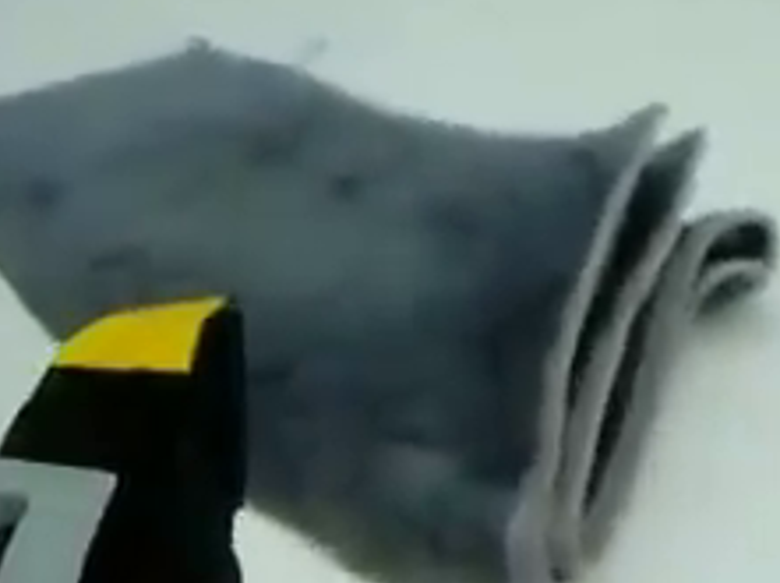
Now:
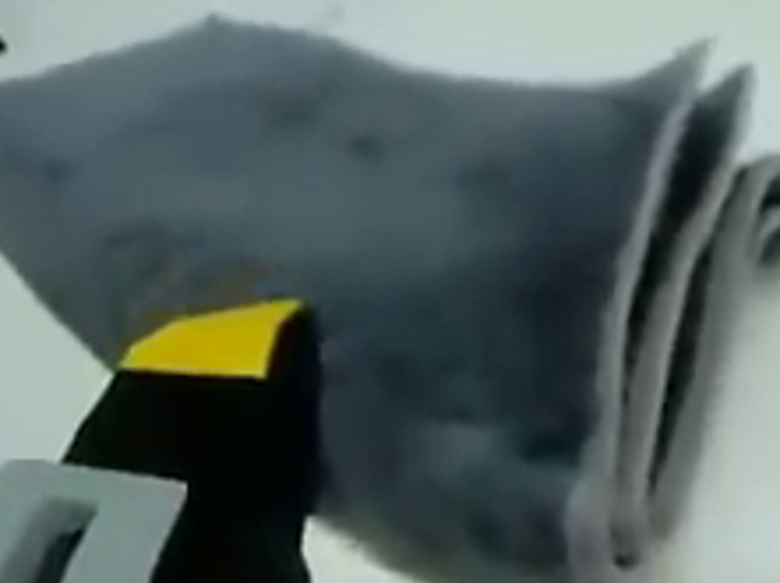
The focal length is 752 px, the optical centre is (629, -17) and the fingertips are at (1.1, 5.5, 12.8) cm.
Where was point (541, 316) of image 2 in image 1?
[496, 353]
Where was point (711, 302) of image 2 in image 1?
[650, 348]
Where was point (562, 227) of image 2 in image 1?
[518, 274]
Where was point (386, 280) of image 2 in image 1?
[356, 315]
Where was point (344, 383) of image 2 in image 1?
[309, 406]
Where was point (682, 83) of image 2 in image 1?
[635, 144]
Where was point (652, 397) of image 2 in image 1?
[589, 432]
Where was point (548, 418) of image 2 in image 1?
[494, 446]
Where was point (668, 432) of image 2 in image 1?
[603, 464]
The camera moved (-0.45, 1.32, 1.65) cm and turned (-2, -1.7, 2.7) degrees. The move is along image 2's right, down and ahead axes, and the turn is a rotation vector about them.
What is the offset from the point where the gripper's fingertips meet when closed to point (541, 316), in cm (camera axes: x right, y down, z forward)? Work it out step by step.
Same point in image 1: (496, 353)
Lens distortion: too large to triangulate
Depth by eye ≈ 16.1 cm
Right of the camera ≈ -2.0 cm
Down from the camera ≈ 7.7 cm
From the fingertips = (right, down, depth) − fingertips = (-2.0, 7.7, 16.1) − (1.1, 5.5, 12.8) = (-3.1, 2.2, 3.3) cm
Is that point where the fingertips would close? no
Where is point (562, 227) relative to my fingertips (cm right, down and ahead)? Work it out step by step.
Same point in image 1: (518, 274)
Lens distortion: too large to triangulate
Depth by eye ≈ 19.1 cm
Right of the camera ≈ -1.8 cm
Down from the camera ≈ 6.5 cm
From the fingertips = (right, down, depth) − fingertips = (-1.8, 6.5, 19.1) − (1.1, 5.5, 12.8) = (-2.9, 1.0, 6.3) cm
Is that point where the fingertips would close? no
